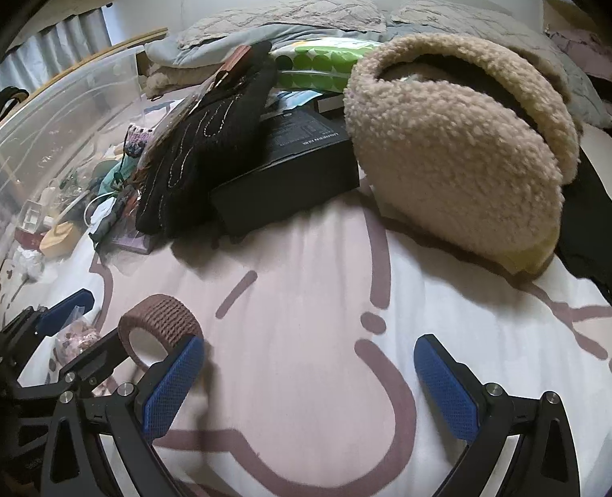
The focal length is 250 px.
Does the camera see the point at column 385, row 346 from a shorter distance than the point at column 315, row 290?
Answer: Yes
Given the point at column 337, row 356 and the point at column 211, row 262, return the one closer to the camera.
Answer: point at column 337, row 356
Checking: how far is the point at column 495, row 280 from my camera right now? In millimetres, please. Number only.
Answer: 122
Under 60 mm from the camera, the point at column 398, row 324?
Answer: No
depth of the point at column 332, row 241
In millimetres, please. Number only.
Answer: 158
So how far is the point at column 332, row 241 from the point at column 495, row 280? In millimetres, please. Number only.
Answer: 110
